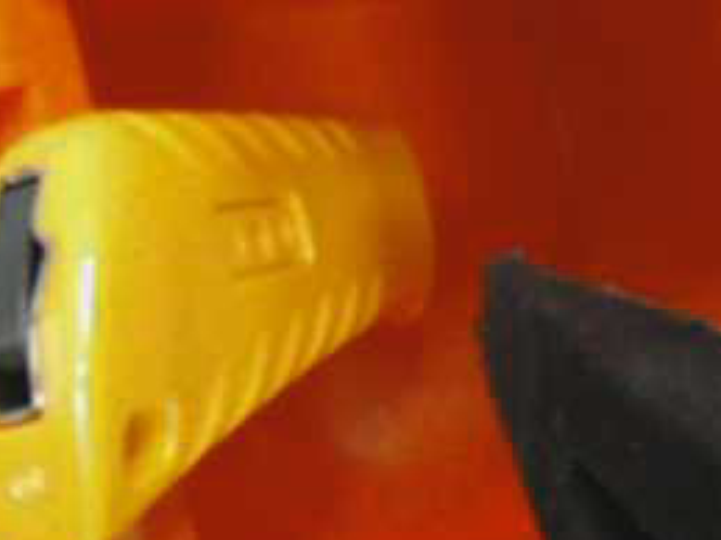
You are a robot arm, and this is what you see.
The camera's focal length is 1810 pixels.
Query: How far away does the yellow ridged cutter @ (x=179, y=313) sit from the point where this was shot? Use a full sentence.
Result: The picture puts the yellow ridged cutter @ (x=179, y=313) at a depth of 16.1 cm.
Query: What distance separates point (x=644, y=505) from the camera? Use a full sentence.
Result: The distance from the camera to point (x=644, y=505) is 12.4 cm.
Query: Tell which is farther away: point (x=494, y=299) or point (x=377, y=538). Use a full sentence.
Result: Depth comparison of point (x=494, y=299) and point (x=377, y=538): the farther is point (x=377, y=538).
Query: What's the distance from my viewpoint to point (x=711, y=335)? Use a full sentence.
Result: The z-distance from the camera to point (x=711, y=335) is 13.3 cm.
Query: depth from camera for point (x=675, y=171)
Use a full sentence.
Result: The camera's distance to point (x=675, y=171) comes out to 29.8 cm.
